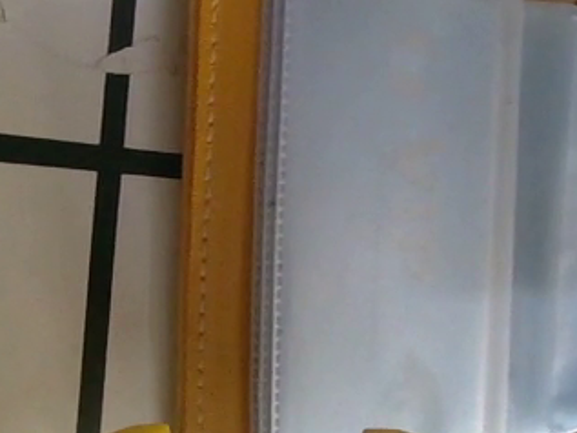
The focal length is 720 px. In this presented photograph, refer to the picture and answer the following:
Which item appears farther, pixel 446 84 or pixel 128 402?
pixel 446 84

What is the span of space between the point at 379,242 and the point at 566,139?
57 mm

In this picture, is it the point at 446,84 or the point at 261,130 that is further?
the point at 446,84

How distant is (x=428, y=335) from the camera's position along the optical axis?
13.9 cm

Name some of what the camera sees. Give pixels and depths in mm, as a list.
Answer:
- open card holder (222, 217): 113 mm

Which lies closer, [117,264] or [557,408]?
[117,264]

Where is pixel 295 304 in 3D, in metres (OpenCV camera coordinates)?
(0.001, 0.015, 0.120)

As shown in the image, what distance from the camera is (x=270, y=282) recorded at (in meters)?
0.116

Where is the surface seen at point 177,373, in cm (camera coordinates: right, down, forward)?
(-1.8, 2.5, 11.4)

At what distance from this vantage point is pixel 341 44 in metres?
0.123

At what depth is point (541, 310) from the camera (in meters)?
0.157

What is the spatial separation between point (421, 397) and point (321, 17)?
2.87 inches

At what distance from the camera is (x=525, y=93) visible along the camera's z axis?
0.150 meters

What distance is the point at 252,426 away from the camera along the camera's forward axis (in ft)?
0.388

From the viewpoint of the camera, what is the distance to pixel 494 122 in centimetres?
14.5

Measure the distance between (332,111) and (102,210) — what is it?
0.042 meters

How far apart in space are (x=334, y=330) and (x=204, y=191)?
0.111ft

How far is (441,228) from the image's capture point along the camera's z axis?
13.8 centimetres
